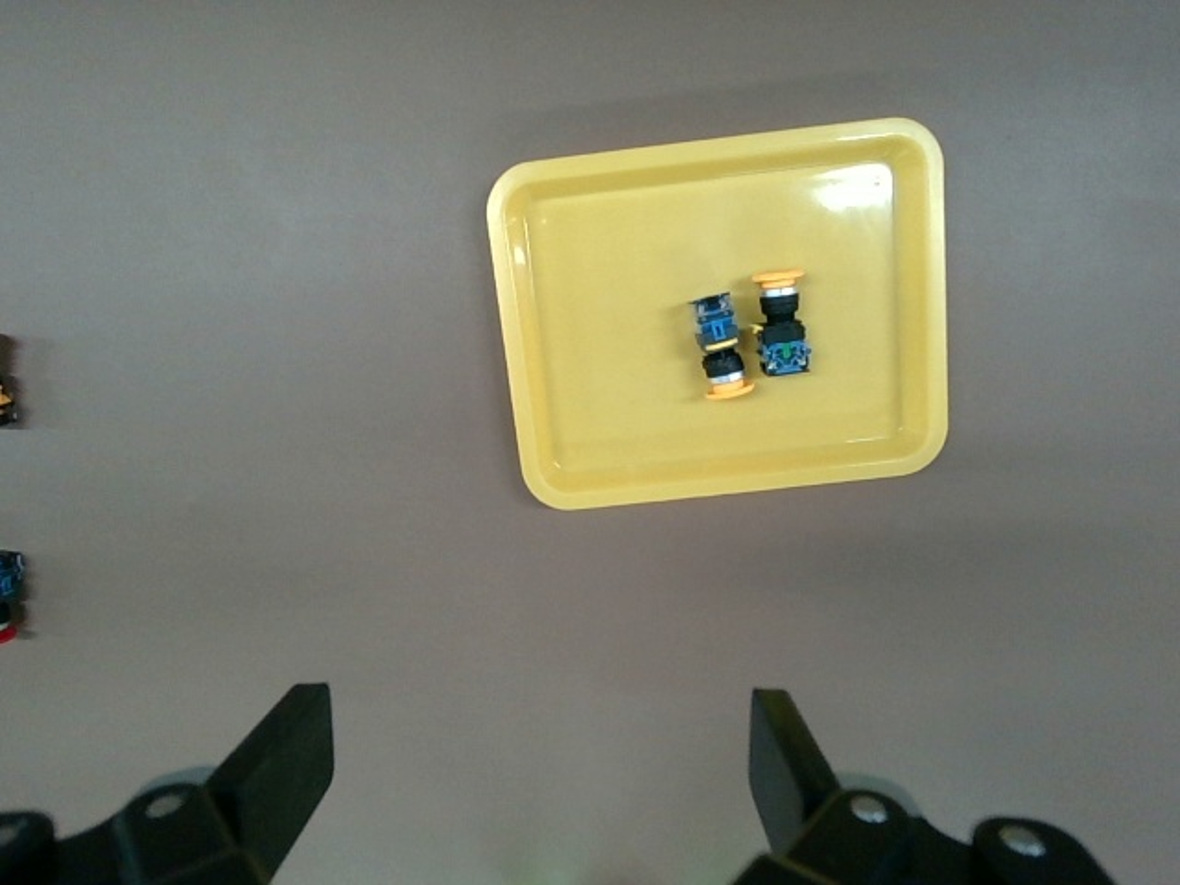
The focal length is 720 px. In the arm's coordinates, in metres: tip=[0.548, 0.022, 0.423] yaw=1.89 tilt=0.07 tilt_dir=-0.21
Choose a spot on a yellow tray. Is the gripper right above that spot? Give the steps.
Yellow tray: at (609, 240)
Where the gripper would land: (594, 426)
Gap right in the picture ≈ 0.013 m
Gap up in the picture ≈ 0.146 m
Picture right, in the arm's axes = (cos(yaw), sin(yaw)) = (cos(1.89), sin(1.89)) = (-0.314, 0.949)
Picture up, in the arm's axes = (-sin(yaw), cos(yaw)) = (-0.949, -0.314)
Move = gap right · picture right + gap up · picture up = 0.013 · (-0.314, 0.949) + 0.146 · (-0.949, -0.314) = (-0.143, -0.034) m
Target = tip + move = (0.548, 0.022) + (-0.143, -0.034) = (0.405, -0.012) m
Distance to move = √((-0.143)² + (-0.034)²) = 0.147 m
Lined up (within 0.02 m)? 0.147 ≥ 0.02, so no
